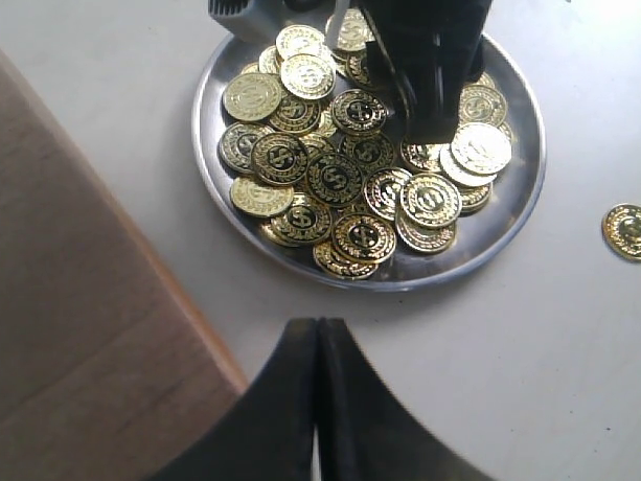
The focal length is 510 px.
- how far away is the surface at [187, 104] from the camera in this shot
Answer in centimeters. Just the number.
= 30.2
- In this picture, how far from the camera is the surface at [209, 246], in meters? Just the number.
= 0.271
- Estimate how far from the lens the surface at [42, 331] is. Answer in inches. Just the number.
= 5.8
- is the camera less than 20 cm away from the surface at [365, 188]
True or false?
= False
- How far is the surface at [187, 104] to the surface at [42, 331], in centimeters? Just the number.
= 18.7
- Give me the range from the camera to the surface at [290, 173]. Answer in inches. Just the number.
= 11.1
